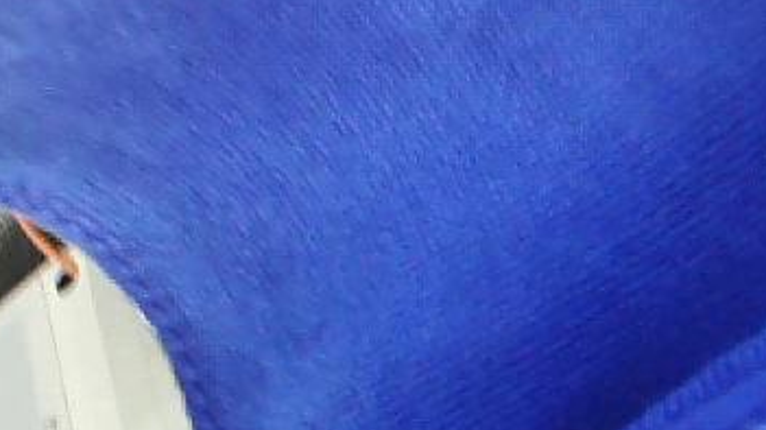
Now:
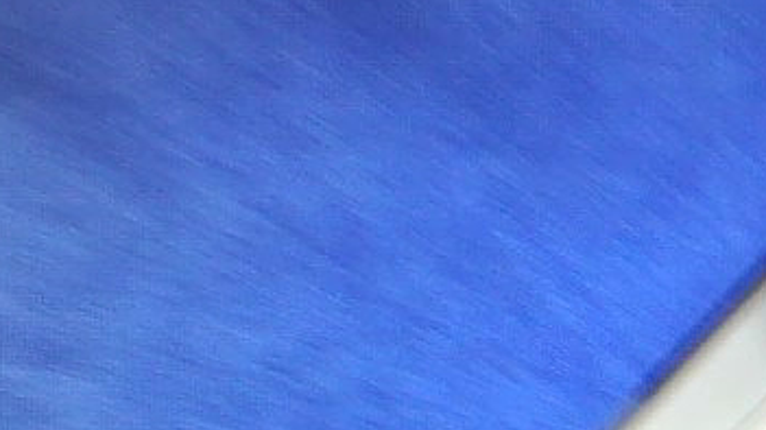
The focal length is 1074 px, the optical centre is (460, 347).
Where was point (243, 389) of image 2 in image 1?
out of view
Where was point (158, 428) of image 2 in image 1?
out of view
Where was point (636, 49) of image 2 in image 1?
out of view
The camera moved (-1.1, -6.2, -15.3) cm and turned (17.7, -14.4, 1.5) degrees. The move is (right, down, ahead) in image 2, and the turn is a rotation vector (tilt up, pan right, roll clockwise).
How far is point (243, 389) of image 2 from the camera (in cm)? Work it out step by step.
In image 1: out of view, so can't triangulate
Depth by eye ≈ 21.3 cm
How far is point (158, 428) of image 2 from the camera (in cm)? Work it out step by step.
In image 1: out of view, so can't triangulate
Depth by eye ≈ 21.4 cm
